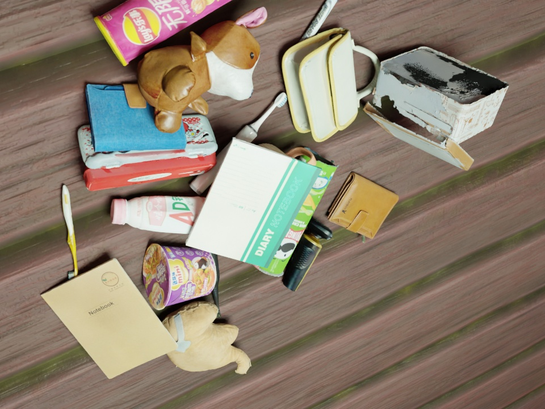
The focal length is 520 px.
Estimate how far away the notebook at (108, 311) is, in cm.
90.1
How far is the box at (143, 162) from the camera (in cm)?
79.5
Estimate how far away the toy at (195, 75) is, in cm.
72.7
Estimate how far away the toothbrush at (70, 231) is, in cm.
83.9
